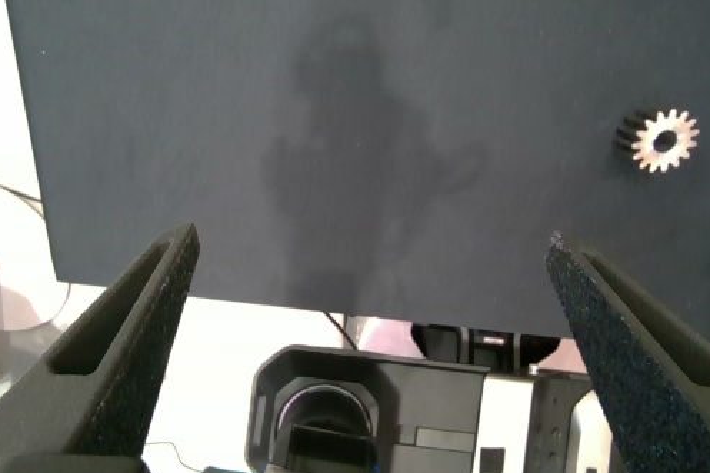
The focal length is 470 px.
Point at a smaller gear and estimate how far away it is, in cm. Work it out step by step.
Position in the image: (656, 133)
Edge pixels: (656, 111), (658, 169)
Size in the image = √((658 − 656)² + (169 − 111)²) = 58 px
Actual size ≈ 4.0 cm
Depth = focal length × actual size / size in the image = 470 × 4.0 / 58 = 32.4 cm
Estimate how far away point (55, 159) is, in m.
0.35
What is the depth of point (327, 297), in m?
0.40
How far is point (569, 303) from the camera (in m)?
0.12
